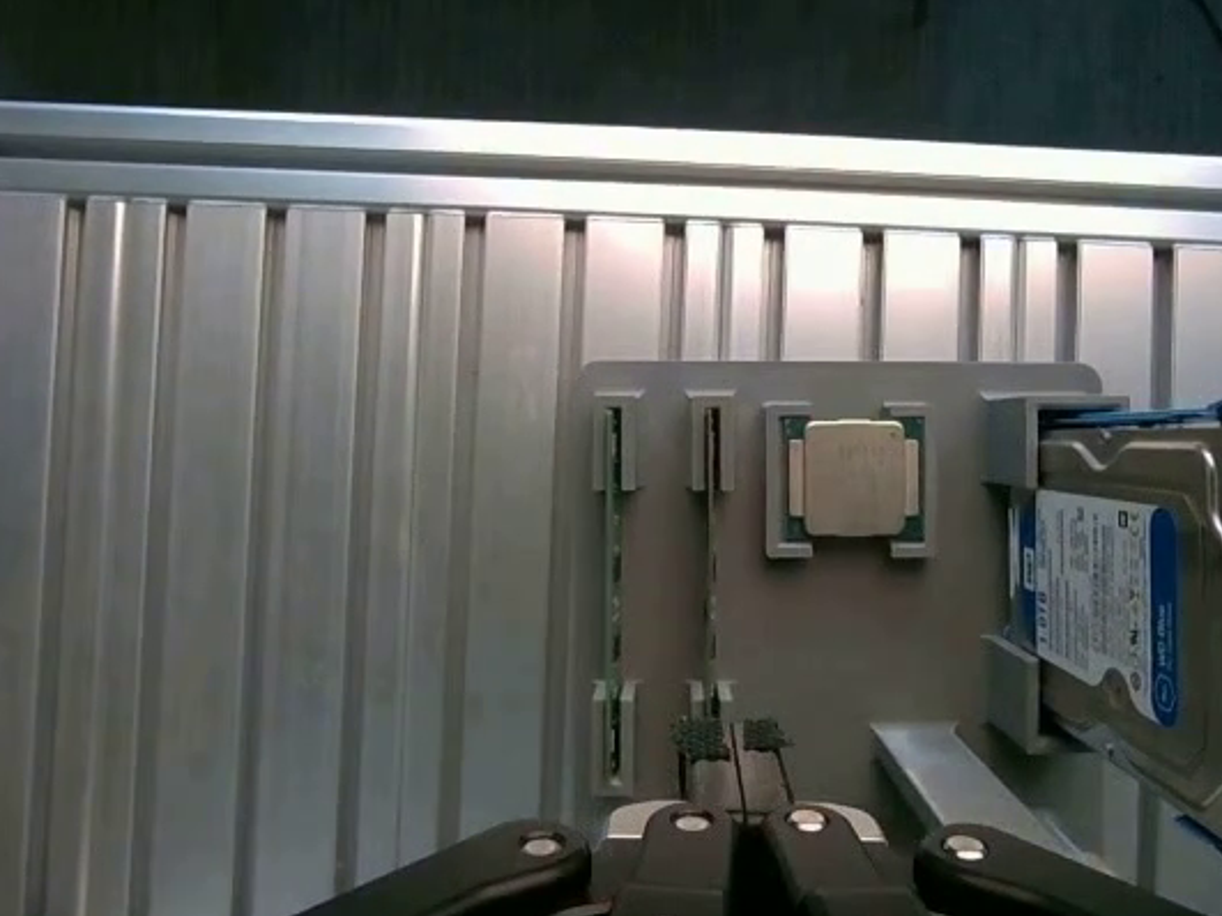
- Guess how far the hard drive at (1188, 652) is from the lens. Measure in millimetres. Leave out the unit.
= 230
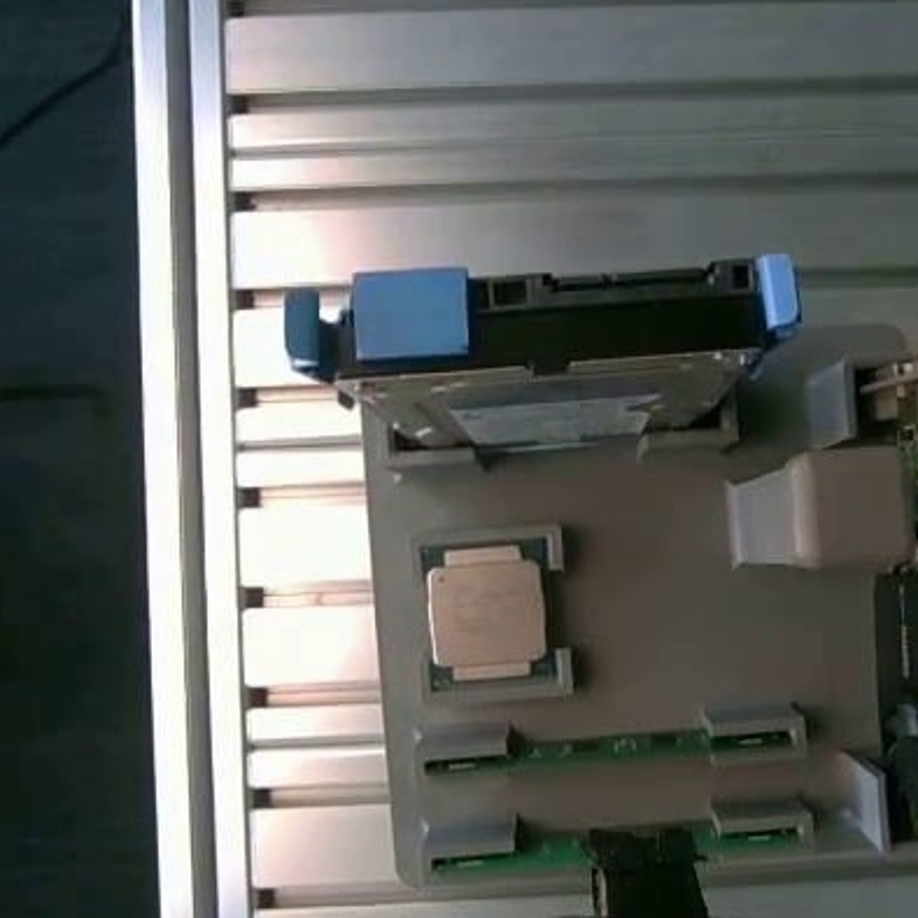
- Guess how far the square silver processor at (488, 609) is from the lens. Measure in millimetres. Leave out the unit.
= 345
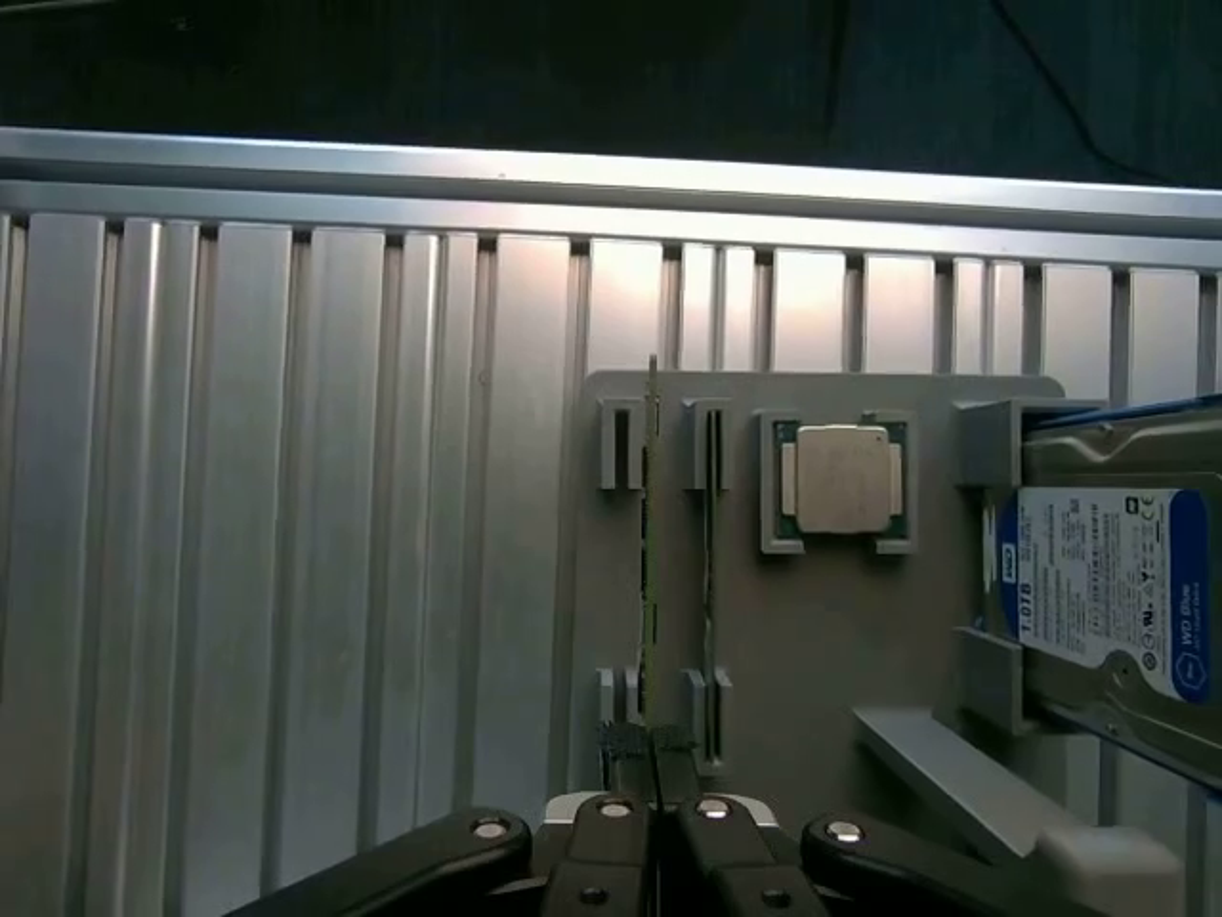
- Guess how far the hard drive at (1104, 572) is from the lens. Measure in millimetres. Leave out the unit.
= 238
